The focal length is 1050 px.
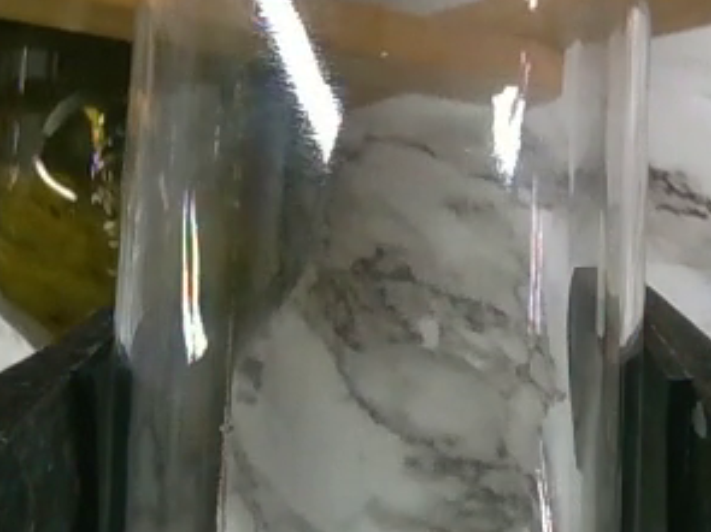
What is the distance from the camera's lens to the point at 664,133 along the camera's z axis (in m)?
0.27

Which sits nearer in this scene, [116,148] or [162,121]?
[162,121]

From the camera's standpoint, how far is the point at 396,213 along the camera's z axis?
0.10 m

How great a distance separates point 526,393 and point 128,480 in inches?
1.63

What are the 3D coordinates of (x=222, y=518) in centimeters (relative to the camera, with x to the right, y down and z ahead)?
(-1.3, 2.4, 10.5)

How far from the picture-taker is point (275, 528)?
0.342 feet

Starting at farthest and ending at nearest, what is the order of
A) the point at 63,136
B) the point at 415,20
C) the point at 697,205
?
the point at 697,205 > the point at 63,136 > the point at 415,20

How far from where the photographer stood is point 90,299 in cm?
20.3

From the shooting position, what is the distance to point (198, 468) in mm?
105

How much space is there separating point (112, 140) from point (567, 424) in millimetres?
117

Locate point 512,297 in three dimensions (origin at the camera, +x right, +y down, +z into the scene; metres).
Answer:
(0.016, 0.003, 0.105)

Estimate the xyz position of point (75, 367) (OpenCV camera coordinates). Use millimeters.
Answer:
(-28, 10, 108)

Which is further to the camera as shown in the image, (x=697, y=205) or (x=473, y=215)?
(x=697, y=205)

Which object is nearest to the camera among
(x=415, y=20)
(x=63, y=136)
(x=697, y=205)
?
(x=415, y=20)

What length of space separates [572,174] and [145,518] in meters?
0.06

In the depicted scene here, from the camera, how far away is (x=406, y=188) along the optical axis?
4.01 inches

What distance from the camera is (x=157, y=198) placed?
10.8cm

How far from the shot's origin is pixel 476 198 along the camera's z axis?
10.3 cm

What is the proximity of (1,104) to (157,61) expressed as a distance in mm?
101

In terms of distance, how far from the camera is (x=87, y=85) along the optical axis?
19.3 cm

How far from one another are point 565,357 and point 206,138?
42 mm

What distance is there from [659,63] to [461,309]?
19.2 centimetres

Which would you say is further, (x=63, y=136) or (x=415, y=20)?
(x=63, y=136)
